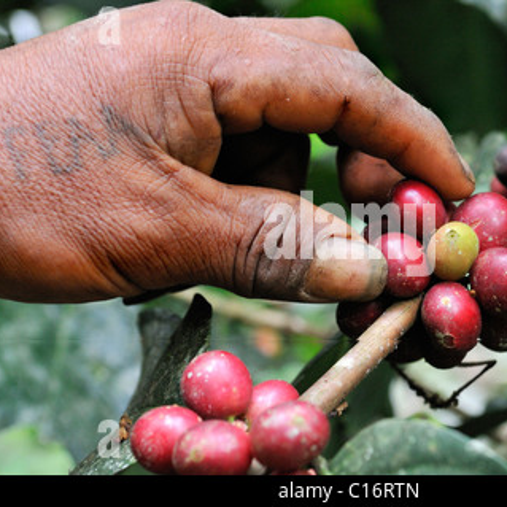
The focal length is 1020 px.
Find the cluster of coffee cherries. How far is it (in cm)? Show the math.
Pixel: (229, 425)
Opposite edges: (132, 426), (328, 423)
Size in the image = √((328 − 132)² + (426 − 423)²) = 196 px
True size ≈ 3.9 cm
Distance from the camera = focal length × true size ÷ size in the image = 1020 × 3.9 ÷ 196 = 20.3 cm
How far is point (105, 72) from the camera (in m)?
0.25
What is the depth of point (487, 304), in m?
0.24
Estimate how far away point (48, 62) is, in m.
0.26
